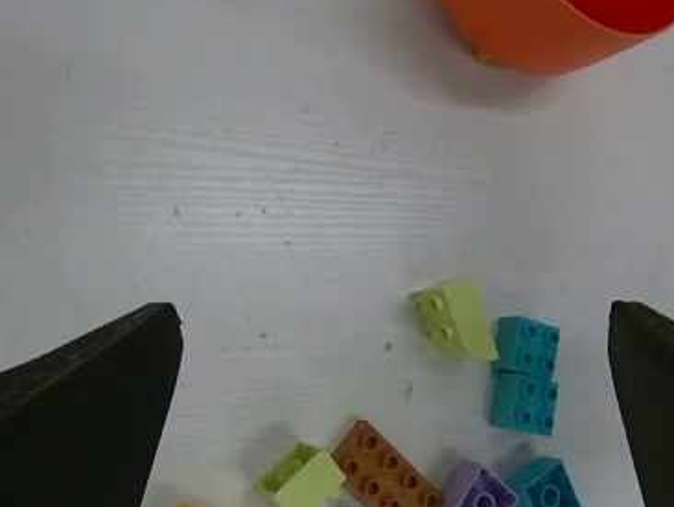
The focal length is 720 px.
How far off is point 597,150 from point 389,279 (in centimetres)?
18.5

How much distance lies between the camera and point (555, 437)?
0.428 metres

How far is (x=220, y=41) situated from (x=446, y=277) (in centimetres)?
17.7

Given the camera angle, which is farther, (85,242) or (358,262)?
(358,262)

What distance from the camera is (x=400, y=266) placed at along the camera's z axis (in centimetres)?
40.1

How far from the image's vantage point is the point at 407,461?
0.380 m

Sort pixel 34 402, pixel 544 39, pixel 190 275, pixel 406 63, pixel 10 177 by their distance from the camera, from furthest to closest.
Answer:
1. pixel 406 63
2. pixel 544 39
3. pixel 190 275
4. pixel 10 177
5. pixel 34 402

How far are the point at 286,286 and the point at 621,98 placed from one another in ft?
0.925

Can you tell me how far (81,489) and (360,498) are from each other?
272mm

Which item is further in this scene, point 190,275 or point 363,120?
point 363,120

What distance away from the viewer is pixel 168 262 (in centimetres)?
35.3

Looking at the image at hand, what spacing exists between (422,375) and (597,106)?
0.744 feet

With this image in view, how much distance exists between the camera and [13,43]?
339 millimetres

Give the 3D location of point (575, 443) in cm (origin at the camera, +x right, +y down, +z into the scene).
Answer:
(14.7, 11.7, 43.4)

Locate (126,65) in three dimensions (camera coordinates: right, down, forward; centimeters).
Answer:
(-10.1, -9.1, 35.7)

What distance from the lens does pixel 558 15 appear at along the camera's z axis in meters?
0.360

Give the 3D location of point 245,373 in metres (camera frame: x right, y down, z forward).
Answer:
(-0.044, 0.058, 0.361)

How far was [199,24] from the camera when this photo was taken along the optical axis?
0.374 m

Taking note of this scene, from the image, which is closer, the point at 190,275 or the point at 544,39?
the point at 190,275

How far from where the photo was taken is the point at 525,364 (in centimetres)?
40.0

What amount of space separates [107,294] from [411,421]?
170 mm

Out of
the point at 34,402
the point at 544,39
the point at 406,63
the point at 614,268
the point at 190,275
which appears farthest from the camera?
the point at 614,268

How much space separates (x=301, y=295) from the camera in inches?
14.84
